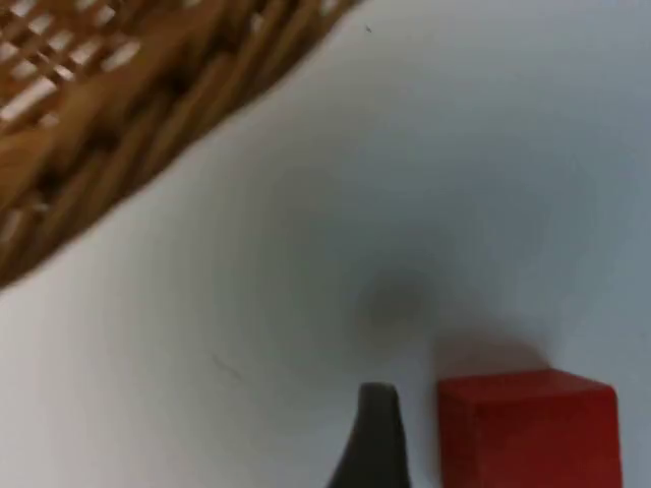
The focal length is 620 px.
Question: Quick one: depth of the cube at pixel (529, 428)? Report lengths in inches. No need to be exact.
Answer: Roughly 8 in.

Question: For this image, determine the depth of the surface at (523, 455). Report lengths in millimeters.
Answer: Roughly 208 mm.

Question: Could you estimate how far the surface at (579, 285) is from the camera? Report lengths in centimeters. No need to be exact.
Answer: Roughly 27 cm.

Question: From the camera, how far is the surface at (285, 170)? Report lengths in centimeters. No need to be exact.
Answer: Roughly 26 cm.

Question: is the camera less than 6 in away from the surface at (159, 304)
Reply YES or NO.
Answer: NO.

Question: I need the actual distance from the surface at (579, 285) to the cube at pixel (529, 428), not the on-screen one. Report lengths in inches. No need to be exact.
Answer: Roughly 3 in.

